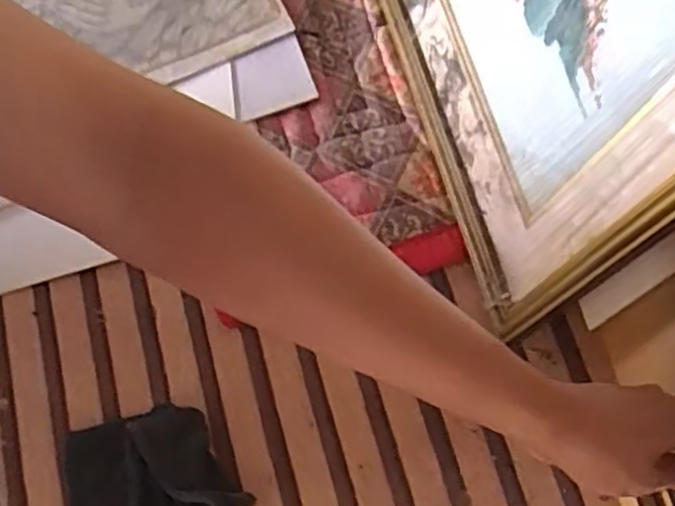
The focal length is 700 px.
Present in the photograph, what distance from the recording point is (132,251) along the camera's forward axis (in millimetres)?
317

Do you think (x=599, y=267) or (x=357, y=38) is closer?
(x=599, y=267)

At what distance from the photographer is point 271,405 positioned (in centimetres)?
55.1

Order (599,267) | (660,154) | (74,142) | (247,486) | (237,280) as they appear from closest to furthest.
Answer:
(74,142)
(237,280)
(660,154)
(599,267)
(247,486)

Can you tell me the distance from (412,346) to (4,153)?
0.193 m

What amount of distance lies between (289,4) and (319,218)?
0.447 metres

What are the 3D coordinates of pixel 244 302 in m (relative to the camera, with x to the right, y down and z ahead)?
(-0.043, 0.025, 0.334)

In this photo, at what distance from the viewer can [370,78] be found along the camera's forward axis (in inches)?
26.44

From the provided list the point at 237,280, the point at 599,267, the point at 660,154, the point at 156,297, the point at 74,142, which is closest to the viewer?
the point at 74,142

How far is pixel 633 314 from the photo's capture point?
52.3 centimetres

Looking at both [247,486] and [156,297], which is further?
[156,297]

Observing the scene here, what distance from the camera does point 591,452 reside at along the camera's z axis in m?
0.365

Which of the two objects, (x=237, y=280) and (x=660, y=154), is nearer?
(x=237, y=280)

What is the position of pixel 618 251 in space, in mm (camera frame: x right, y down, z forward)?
(183, 0, 451)

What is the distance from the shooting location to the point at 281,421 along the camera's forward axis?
21.28 inches

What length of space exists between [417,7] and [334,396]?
356 millimetres

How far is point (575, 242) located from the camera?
0.479 m

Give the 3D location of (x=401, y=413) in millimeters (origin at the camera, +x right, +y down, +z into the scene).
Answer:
(50, 125, 525)

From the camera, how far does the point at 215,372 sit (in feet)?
1.855

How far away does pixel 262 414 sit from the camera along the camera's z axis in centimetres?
55.1

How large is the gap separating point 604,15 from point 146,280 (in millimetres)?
399

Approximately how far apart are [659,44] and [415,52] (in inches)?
10.57

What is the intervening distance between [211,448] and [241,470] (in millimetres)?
29
